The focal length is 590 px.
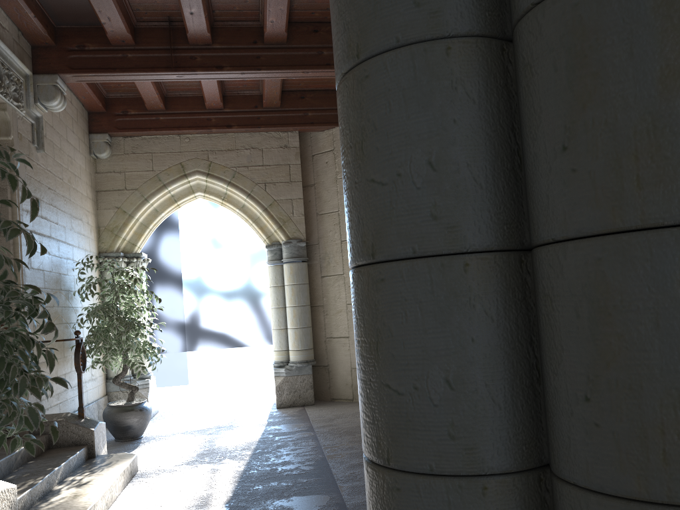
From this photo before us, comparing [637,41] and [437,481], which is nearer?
[637,41]

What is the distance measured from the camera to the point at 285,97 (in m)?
6.21

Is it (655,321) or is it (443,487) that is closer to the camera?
(655,321)

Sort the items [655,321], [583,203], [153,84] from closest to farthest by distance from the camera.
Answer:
[655,321] → [583,203] → [153,84]

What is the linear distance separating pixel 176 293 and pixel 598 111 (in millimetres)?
7784

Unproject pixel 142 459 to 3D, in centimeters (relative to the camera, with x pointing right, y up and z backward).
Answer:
(-146, -130, -433)

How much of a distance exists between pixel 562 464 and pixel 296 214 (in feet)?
19.2

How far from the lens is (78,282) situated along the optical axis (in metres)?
5.23

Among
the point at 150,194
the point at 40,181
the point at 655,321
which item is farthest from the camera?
the point at 150,194

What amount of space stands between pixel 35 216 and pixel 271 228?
4517mm

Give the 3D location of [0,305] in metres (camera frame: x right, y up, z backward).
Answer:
(-1.08, -0.07, -1.88)

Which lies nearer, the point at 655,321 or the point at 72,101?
the point at 655,321

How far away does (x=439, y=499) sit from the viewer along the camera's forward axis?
62 cm

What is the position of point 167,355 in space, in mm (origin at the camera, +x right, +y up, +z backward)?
(-3502, -1488, -11956)

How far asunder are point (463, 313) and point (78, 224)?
5.41 metres

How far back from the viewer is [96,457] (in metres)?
3.97

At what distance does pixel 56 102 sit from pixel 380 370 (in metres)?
4.65

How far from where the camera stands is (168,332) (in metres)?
7.87

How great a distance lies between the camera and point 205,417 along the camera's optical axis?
5946 millimetres

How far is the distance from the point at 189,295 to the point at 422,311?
7612mm

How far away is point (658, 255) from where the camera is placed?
49cm

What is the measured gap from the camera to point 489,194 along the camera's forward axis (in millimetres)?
622

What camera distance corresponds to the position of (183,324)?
7.90m
